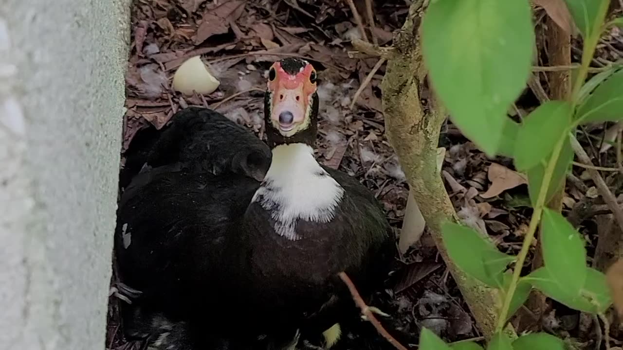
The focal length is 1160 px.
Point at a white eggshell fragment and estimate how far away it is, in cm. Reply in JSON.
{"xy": [194, 78], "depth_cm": 125.5}
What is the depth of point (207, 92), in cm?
127.0
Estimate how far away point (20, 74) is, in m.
0.549
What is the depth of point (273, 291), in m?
0.916
